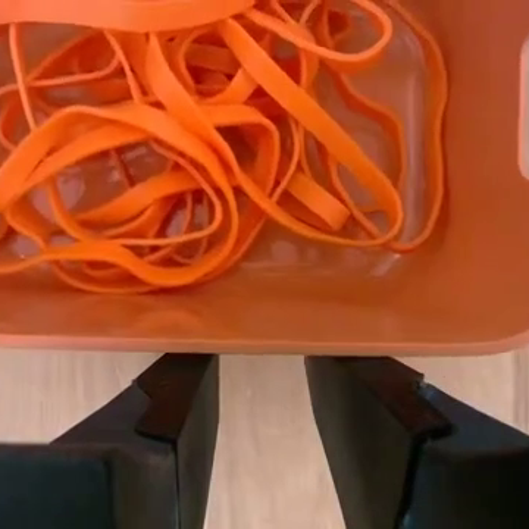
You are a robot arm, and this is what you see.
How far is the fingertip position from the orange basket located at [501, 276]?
Close to 0.054 metres.
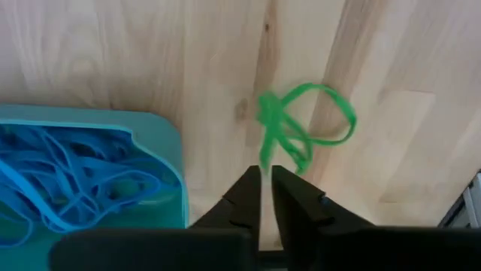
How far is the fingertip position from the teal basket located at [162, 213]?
Close to 0.103 metres.
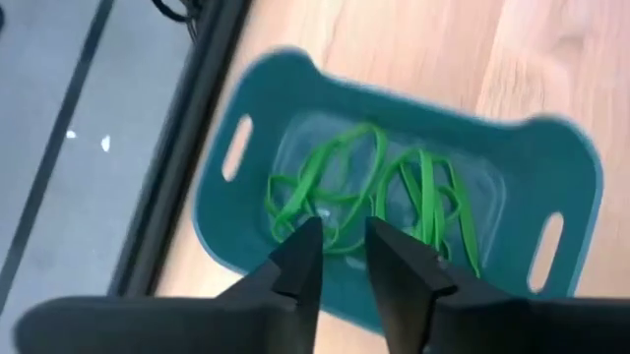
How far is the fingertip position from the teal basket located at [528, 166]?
Close to 0.100 metres.
